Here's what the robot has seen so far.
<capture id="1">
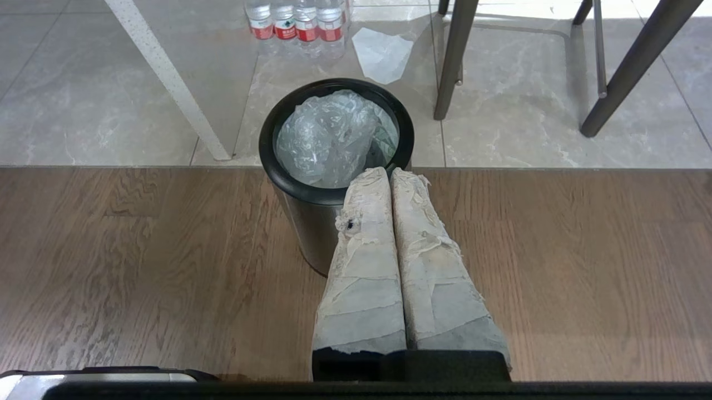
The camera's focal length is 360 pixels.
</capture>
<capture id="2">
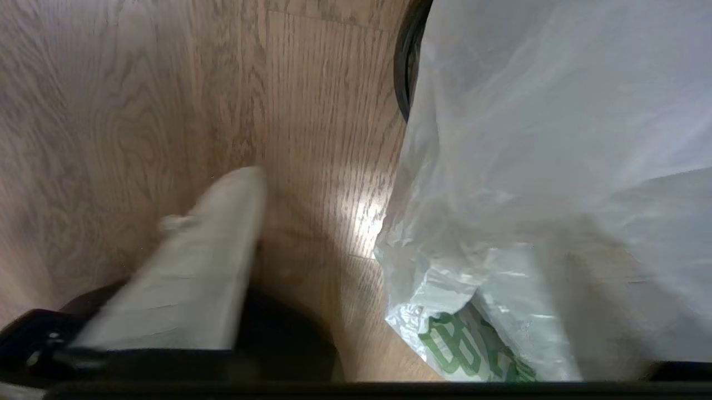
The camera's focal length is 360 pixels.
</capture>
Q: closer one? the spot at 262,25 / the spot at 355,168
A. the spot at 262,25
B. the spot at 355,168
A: A. the spot at 262,25
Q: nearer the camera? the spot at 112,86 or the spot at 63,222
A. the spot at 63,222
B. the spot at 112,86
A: B. the spot at 112,86
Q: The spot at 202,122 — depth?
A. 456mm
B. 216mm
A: A. 456mm
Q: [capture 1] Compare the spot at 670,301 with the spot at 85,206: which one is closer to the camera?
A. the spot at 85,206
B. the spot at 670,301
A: B. the spot at 670,301
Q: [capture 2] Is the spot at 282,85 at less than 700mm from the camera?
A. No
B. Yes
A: B. Yes
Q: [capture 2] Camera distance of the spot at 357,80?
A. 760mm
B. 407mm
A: B. 407mm
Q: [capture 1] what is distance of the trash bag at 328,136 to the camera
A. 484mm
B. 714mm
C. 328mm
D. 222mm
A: A. 484mm
